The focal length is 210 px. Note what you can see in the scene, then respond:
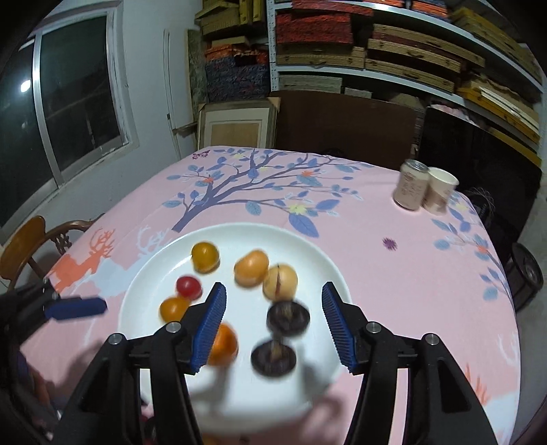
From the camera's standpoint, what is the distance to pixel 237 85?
1.243 meters

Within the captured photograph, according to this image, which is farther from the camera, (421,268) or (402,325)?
(421,268)

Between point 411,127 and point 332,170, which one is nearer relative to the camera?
point 332,170

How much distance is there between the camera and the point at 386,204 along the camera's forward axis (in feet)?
1.255

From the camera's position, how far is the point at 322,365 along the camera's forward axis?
6.30 inches

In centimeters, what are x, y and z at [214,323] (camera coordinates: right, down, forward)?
(-2.9, 4.4, 9.3)

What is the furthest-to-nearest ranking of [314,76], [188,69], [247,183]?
[188,69], [314,76], [247,183]

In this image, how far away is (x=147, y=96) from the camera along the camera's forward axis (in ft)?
3.203

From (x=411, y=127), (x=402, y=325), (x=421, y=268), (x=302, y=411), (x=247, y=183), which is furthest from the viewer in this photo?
(x=411, y=127)

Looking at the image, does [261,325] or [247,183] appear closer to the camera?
[261,325]

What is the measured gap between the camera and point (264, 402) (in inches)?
5.61

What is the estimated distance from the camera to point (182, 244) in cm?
27.3

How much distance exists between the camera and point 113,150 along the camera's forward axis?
3.265 ft

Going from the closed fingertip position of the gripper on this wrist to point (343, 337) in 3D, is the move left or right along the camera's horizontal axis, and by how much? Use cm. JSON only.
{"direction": "right", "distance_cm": 2.7}

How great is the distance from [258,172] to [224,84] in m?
1.294

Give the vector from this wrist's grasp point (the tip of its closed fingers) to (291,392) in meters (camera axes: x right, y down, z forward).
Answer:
(0.014, 0.103, 0.017)

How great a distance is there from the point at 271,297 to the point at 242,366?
82 mm

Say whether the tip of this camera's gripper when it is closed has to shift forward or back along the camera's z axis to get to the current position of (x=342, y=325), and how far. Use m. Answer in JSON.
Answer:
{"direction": "back", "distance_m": 0.049}

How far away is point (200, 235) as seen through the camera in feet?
0.931

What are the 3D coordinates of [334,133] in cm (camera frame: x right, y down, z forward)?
(35.3, -58.8, 110.9)

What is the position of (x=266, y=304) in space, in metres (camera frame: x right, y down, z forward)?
(-0.009, 0.080, 0.229)

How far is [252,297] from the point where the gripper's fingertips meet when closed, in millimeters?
117

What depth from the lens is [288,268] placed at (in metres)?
0.226

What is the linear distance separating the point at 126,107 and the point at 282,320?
1495 mm

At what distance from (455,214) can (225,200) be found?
509mm

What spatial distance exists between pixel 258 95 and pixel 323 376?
154.7 cm

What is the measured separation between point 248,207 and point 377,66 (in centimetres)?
112.1
